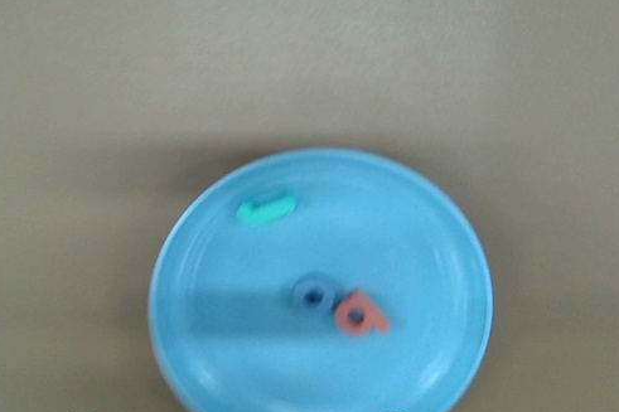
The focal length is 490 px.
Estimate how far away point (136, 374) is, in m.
0.326
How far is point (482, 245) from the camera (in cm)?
29.5
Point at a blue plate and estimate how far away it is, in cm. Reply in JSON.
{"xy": [295, 387], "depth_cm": 31.6}
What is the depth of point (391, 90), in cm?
27.2
